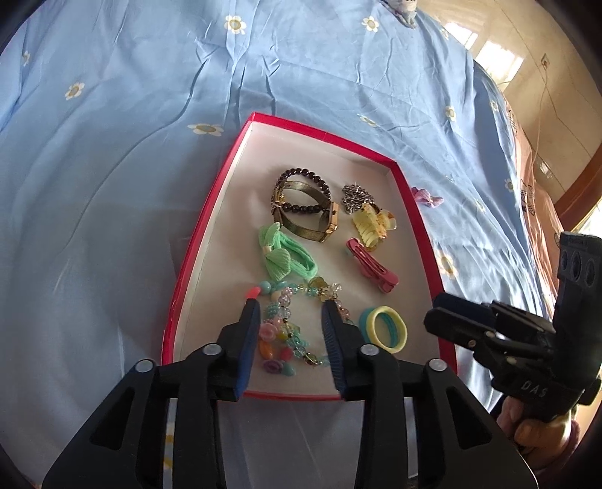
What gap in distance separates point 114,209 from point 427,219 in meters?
0.358

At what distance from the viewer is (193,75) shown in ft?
0.959

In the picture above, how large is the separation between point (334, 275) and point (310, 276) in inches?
1.00

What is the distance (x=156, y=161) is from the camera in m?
0.180

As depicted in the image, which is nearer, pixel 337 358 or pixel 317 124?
pixel 337 358

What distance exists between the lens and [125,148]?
0.181 m

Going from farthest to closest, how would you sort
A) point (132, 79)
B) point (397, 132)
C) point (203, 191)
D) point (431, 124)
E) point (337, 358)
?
point (431, 124), point (397, 132), point (132, 79), point (203, 191), point (337, 358)

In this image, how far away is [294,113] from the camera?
303 millimetres

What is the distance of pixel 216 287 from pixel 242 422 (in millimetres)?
91

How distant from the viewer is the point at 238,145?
211 mm

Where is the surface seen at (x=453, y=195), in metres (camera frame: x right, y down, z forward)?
(0.308, -0.097, 0.349)

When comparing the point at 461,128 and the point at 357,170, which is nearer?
the point at 357,170

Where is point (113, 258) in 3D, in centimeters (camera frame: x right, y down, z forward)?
(-12.2, 0.8, 12.6)

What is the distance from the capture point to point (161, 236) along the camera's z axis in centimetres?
14.8

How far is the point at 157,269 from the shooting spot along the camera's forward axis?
5.34 inches

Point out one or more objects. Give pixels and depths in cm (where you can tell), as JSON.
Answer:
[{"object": "gold watch", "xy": [320, 222]}, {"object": "red box", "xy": [211, 210], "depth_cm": 16.3}, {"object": "yellow hair ring", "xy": [388, 329]}, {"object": "green bow tie", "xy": [284, 253]}, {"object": "pink clip", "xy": [373, 267], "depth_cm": 18.9}, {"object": "colourful bead necklace", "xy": [289, 330]}]

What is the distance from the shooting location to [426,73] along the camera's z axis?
40.6cm

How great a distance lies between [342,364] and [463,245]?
0.327 meters
